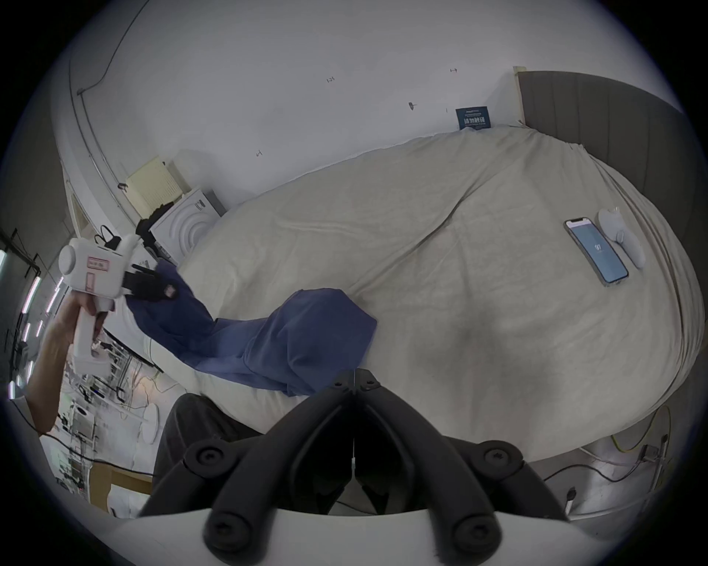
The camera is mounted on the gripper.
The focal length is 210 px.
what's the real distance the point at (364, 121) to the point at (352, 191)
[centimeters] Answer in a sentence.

The distance of the point at (364, 121) from the point at (352, 191) is about 67.6cm.

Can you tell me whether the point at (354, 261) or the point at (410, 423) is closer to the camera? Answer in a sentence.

Between the point at (354, 261) and the point at (410, 423), the one more in the foreground is the point at (410, 423).

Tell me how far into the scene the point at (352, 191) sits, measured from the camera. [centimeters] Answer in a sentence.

From where the picture was taken, the point at (352, 191) is about 61.0cm away.

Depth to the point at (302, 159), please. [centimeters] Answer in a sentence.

The distance from the camera to the point at (302, 159) is 115.8cm.

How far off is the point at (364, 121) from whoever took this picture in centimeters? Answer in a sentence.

The estimated depth of the point at (364, 121) from the camera is 92.1cm.

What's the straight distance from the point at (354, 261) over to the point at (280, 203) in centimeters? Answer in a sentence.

The point at (354, 261) and the point at (280, 203) sit about 65.2cm from each other.

